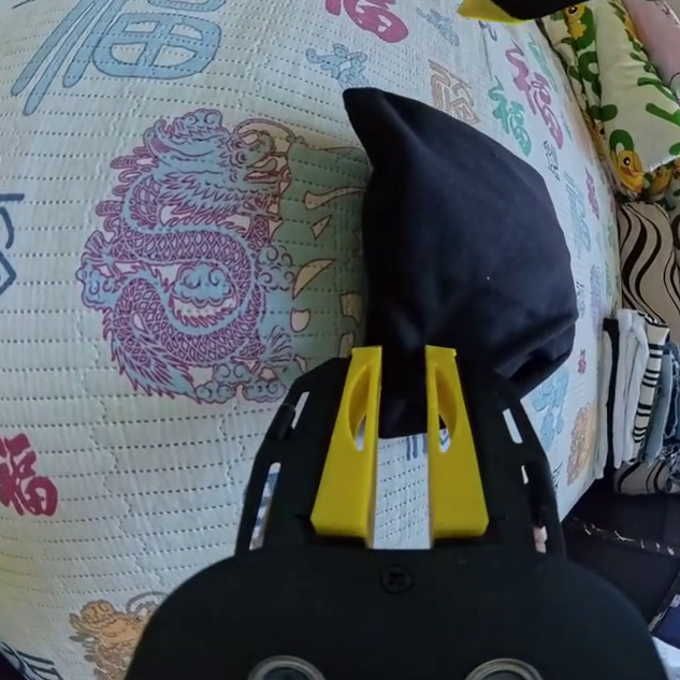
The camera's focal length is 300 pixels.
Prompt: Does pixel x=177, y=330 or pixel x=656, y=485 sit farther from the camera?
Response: pixel x=656, y=485

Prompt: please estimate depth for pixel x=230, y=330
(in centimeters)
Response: approximately 15.1 centimetres

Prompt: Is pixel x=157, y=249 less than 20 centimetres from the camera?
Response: yep

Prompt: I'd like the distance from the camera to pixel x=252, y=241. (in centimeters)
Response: approximately 15.5 centimetres

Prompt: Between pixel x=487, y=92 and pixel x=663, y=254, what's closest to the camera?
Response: pixel x=487, y=92

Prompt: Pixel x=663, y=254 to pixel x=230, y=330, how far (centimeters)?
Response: approximately 114.4 centimetres

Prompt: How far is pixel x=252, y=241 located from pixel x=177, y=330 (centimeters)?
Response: approximately 5.9 centimetres

